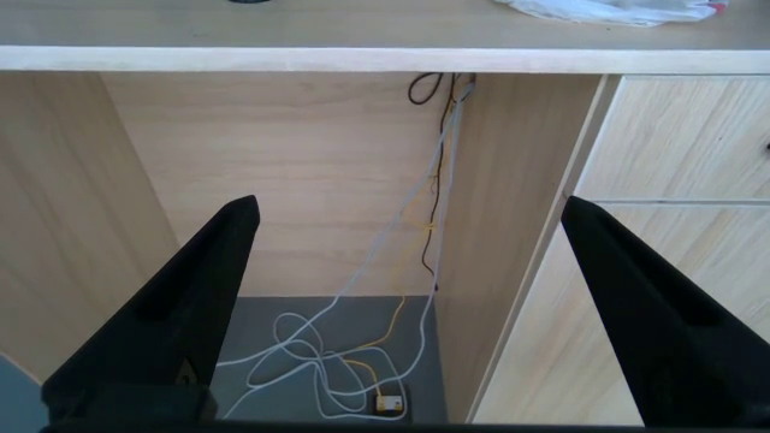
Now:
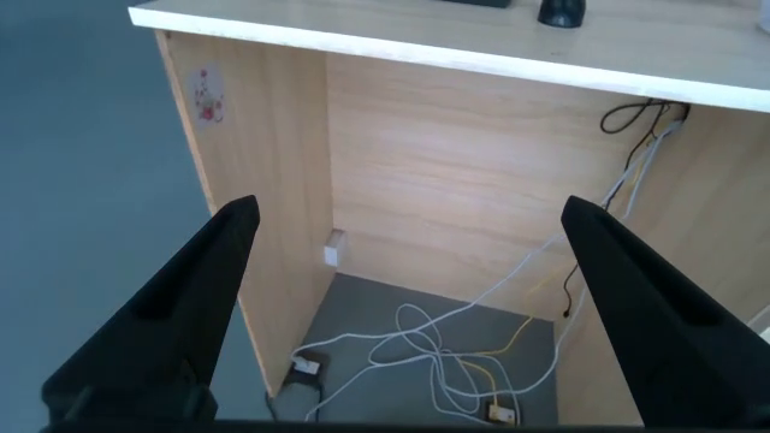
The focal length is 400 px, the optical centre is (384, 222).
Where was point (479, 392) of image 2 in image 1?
[365, 387]
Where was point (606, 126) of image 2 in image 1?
[415, 98]
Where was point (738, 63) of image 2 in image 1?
[397, 18]
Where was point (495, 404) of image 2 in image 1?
[380, 395]
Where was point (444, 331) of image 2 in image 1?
[323, 332]
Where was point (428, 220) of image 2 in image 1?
[278, 224]
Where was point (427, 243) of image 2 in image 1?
[286, 247]
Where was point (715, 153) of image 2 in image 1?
[490, 110]
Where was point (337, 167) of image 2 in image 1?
[161, 188]
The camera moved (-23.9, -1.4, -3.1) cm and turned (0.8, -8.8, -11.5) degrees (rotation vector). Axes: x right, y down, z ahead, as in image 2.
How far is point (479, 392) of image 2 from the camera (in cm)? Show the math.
In image 1: (365, 387)
Lens distortion: small
Without the rotation = (365, 387) rotated by (-0.8, 8.8, 11.5) degrees = (393, 392)
Parallax in x = 393 - 479 = -86 px
Pixels from centre = 393 - 384 = 9 px
Depth = (focal length · move right - pixels from centre · move ahead) / parallax = (400 · (-23.9) - 9 · (-3.1)) / (-86) = (-9560 - (-27.9)) / (-86) = -9532.1 / (-86) = 110.8 cm
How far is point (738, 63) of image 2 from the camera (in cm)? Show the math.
In image 1: (397, 18)
Lens distortion: small
Without the rotation = (397, 18) rotated by (-0.8, 8.8, 11.5) degrees = (500, 33)
Parallax in x = 500 - 738 = -238 px
Pixels from centre = 500 - 384 = 116 px
Depth = (focal length · move right - pixels from centre · move ahead) / parallax = (400 · (-23.9) - 116 · (-3.1)) / (-238) = (-9560 - (-359.6)) / (-238) = -9200.4 / (-238) = 38.7 cm
